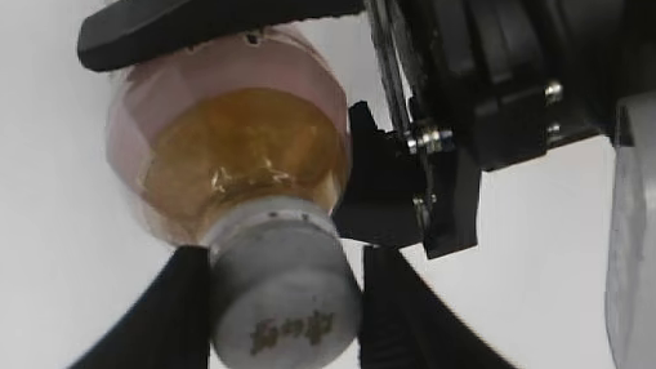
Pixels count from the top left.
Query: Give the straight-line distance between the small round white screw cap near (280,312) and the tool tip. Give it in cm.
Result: 1.3 centimeters
